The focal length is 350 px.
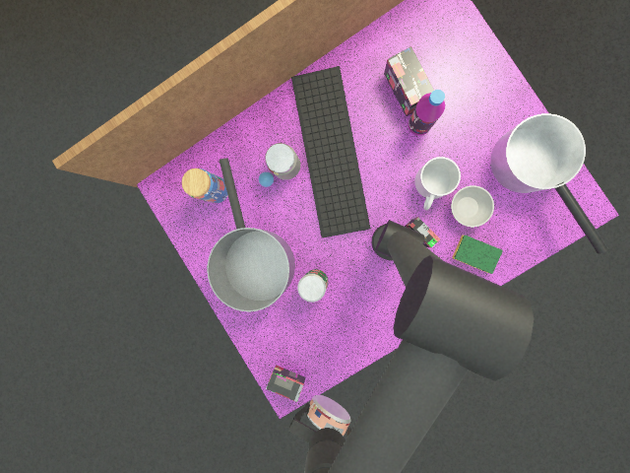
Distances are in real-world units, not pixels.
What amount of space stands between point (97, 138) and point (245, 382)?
152.1cm

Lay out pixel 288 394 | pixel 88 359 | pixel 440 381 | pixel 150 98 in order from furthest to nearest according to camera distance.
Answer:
pixel 88 359
pixel 288 394
pixel 150 98
pixel 440 381

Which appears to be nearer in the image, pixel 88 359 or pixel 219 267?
pixel 219 267

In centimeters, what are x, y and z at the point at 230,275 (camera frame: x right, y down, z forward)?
(-22.8, 10.6, 95.0)

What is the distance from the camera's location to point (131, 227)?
6.336ft

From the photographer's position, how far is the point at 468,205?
89.4 centimetres

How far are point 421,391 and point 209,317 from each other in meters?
1.77

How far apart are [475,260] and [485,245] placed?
4.4cm

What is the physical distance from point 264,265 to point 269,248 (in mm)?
47

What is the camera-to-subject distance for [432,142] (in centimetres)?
90.6

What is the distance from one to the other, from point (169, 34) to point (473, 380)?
242.9 centimetres

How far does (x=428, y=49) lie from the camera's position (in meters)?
0.91

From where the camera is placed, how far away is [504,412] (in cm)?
175.4

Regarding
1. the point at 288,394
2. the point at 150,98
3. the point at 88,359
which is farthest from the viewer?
the point at 88,359

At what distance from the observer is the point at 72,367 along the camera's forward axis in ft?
6.44

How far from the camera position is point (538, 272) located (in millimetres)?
1739

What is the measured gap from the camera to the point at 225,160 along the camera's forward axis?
80.9cm

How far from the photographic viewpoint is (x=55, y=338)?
1972mm

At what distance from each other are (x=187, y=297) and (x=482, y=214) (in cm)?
156.0

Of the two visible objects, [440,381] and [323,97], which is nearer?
[440,381]

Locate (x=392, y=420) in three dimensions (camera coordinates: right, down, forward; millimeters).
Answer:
(65, 154, 295)

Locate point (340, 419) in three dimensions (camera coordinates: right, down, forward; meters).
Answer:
(0.047, 0.340, 0.652)

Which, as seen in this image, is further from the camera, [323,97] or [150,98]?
[323,97]
